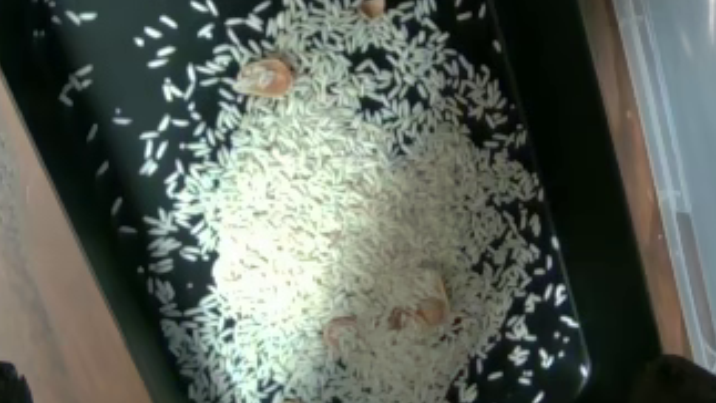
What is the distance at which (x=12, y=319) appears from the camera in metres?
0.25

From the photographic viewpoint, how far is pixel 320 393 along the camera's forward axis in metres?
0.30

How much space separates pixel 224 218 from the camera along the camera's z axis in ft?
0.88

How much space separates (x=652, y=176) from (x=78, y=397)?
0.860 ft

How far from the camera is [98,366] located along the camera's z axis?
0.27 m

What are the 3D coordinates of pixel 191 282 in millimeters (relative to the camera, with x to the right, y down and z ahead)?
(-62, 30, 269)

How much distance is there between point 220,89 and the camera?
257mm

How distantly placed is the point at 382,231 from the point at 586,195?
87 millimetres

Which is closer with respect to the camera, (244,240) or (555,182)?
(244,240)

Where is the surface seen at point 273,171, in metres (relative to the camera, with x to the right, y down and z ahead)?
(-0.032, -0.012, 0.270)

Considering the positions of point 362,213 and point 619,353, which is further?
point 619,353

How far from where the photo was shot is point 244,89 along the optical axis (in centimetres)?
26.0

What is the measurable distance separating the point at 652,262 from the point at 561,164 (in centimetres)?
8.1

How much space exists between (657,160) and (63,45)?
0.26 meters

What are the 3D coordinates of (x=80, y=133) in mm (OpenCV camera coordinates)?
(-96, -23, 243)

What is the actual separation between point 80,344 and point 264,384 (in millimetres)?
72

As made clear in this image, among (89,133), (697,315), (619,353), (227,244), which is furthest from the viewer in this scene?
(697,315)

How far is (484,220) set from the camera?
1.014 ft

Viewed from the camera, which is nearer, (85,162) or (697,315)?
(85,162)

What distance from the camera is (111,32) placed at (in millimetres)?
239

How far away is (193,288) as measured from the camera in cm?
27.0

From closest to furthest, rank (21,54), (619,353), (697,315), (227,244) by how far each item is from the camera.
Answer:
(21,54) → (227,244) → (619,353) → (697,315)

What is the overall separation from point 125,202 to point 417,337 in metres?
0.13
